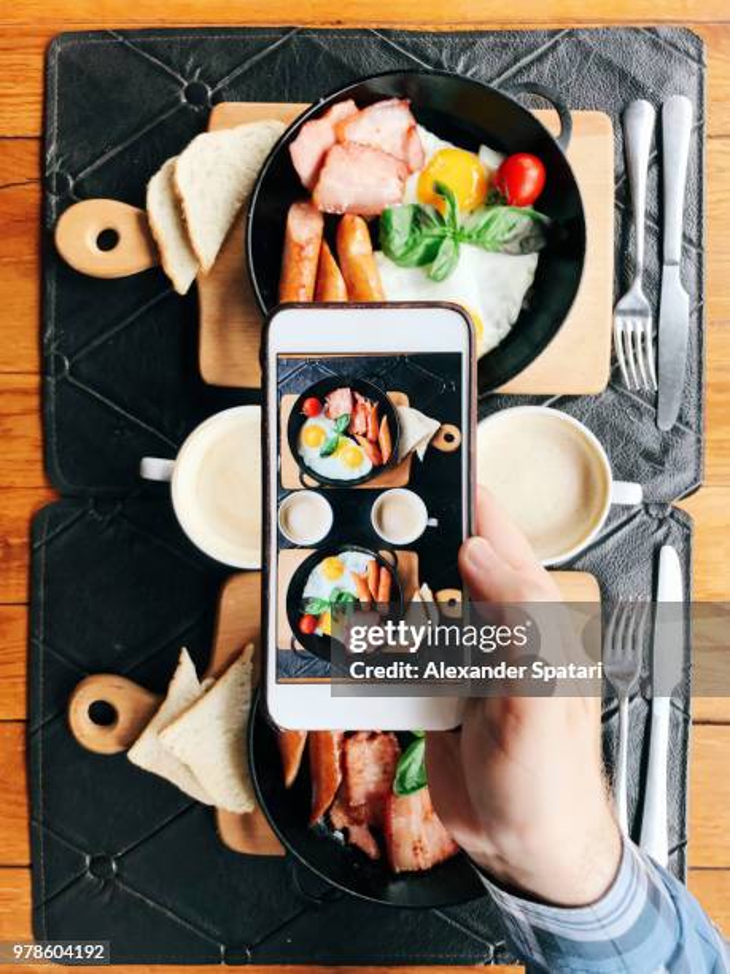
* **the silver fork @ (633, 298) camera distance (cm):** 98.2
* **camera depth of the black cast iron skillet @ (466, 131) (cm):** 97.7
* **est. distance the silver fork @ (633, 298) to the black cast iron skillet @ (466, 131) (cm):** 15.6
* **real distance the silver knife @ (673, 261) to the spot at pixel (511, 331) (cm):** 12.4
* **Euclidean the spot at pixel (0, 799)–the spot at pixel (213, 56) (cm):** 52.5
